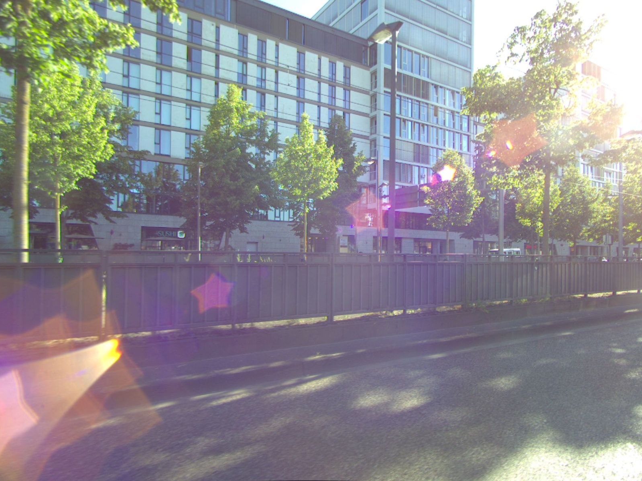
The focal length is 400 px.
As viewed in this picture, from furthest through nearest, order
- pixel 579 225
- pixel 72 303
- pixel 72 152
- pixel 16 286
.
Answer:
pixel 579 225 → pixel 72 152 → pixel 72 303 → pixel 16 286

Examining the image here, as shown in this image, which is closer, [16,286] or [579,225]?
[16,286]

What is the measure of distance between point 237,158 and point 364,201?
1021 inches

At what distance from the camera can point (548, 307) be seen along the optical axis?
8298mm

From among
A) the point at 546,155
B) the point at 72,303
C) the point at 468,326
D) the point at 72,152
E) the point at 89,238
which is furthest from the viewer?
the point at 89,238

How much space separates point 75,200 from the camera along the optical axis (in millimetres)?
24206

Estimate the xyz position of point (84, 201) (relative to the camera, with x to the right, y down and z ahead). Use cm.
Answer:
(-1445, -232, 2384)

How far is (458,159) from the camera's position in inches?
955

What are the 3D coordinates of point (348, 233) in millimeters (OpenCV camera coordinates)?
(3505, -889, 51000)

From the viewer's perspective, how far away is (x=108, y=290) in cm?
411

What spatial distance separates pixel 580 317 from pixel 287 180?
44.0 ft

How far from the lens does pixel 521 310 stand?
7744 mm

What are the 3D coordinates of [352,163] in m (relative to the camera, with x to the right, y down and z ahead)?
(2.41, -5.77, 30.96)

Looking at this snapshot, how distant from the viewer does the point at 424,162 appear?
5571 cm

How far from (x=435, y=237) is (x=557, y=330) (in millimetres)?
55636

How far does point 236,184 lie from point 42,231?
2006 centimetres

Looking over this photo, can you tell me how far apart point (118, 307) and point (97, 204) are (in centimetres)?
2307

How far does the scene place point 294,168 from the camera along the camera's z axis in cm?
1766

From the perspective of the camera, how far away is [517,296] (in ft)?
26.1

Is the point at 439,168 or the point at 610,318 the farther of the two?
the point at 439,168

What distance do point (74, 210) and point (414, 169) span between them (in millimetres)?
42241

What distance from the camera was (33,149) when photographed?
44.0 ft

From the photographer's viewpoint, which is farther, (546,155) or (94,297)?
(546,155)
